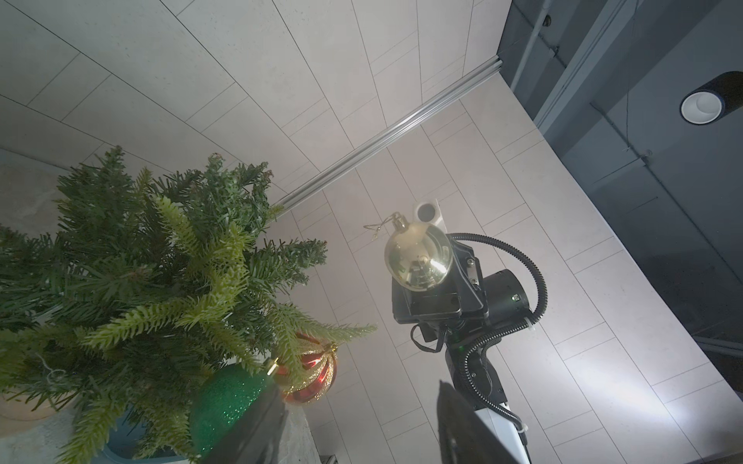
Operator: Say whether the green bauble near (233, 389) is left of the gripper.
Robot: yes
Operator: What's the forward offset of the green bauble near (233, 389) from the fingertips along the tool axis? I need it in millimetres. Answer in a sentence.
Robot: The along-axis distance from the fingertips to the green bauble near (233, 389) works out to 43mm.
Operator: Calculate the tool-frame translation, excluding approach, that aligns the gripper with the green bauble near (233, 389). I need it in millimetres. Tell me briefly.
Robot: Move the gripper 80mm left and 61mm down.
